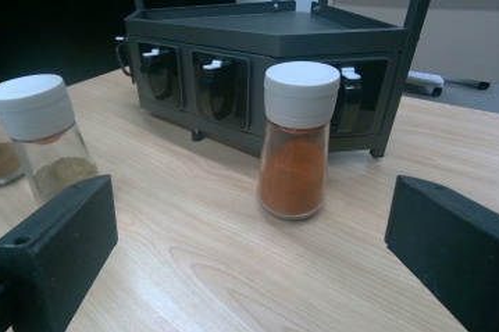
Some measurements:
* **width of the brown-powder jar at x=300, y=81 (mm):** 52
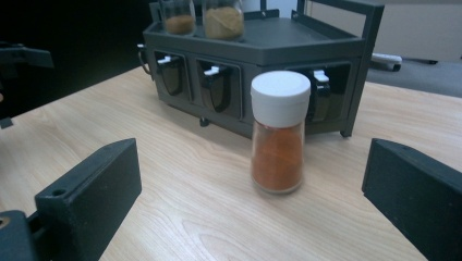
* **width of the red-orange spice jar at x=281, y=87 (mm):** 54
